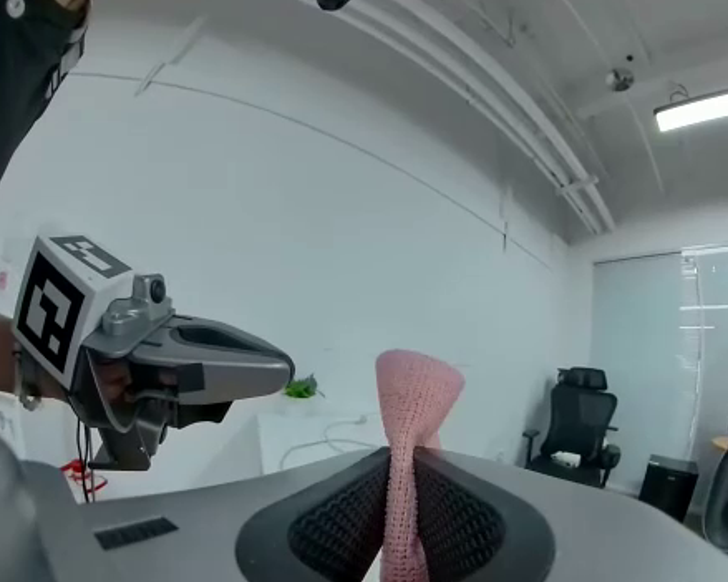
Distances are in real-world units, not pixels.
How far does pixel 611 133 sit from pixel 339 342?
11.088 ft

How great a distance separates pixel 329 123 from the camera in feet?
4.231

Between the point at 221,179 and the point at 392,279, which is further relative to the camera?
the point at 392,279

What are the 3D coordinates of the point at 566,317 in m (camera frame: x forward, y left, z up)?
(2.277, -2.279, -0.248)

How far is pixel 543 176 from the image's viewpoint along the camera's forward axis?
7.840 ft

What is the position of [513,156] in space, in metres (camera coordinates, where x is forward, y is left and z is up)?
(2.111, -1.415, 1.392)

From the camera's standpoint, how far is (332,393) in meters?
1.128

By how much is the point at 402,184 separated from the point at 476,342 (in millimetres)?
1131

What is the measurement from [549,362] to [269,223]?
264.7 centimetres

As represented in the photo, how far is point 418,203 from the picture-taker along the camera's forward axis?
1.487 meters

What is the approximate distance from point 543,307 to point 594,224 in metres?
1.220

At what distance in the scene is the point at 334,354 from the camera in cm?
116.1

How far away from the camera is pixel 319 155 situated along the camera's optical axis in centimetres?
124.9

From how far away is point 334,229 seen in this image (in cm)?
124.1

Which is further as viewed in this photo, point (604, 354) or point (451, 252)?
point (604, 354)

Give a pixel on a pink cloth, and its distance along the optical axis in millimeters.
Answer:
[415,393], 109 millimeters

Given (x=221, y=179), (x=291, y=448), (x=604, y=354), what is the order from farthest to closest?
(x=604, y=354) → (x=221, y=179) → (x=291, y=448)

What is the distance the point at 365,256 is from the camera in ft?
4.244
